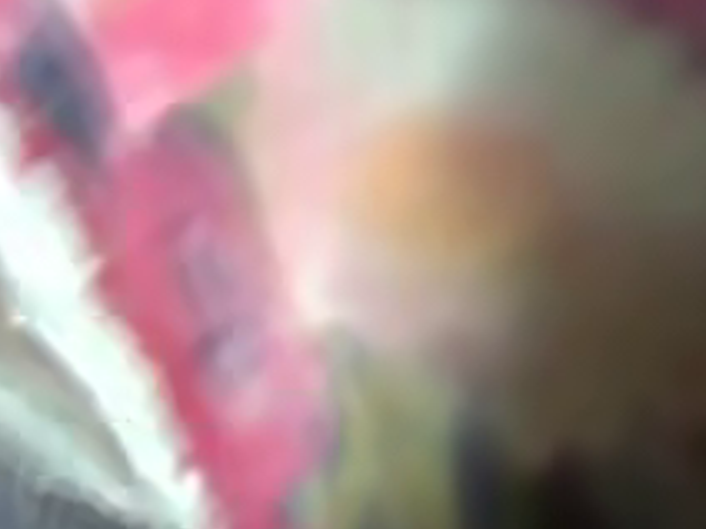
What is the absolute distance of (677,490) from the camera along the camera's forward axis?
7.7 centimetres

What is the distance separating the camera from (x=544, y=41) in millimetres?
81

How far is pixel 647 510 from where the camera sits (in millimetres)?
77

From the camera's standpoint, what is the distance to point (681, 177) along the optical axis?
77mm
